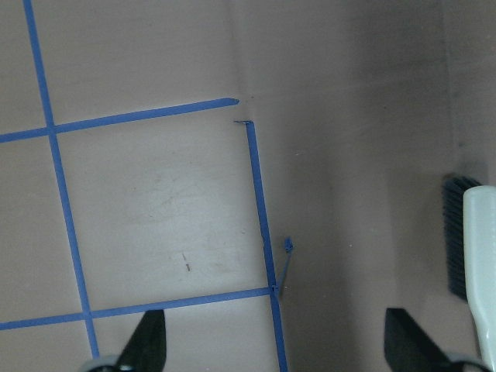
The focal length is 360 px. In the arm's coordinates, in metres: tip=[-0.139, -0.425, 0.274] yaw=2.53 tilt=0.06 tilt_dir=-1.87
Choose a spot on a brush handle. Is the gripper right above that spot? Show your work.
Brush handle: pixel (479, 199)
Spot straight below the gripper: (266, 220)
Error right in the image ~ 0.225 m
Error up in the image ~ 0.027 m
Image right, in the arm's axes = (cos(yaw), sin(yaw)) = (cos(2.53), sin(2.53)) = (-0.819, 0.574)
Image up, in the arm's axes = (-sin(yaw), cos(yaw)) = (-0.574, -0.819)
Move = error right * image right + error up * image up = 0.225 * (-0.819, 0.574) + 0.027 * (-0.574, -0.819) = (-0.200, 0.107) m
Goal = tip + move = (-0.139, -0.425) + (-0.200, 0.107) = (-0.339, -0.318) m
Distance to move = sqrt((-0.200)**2 + 0.107**2) = 0.227 m
Lined up (within 0.02 m)? 0.227 >= 0.02, so no
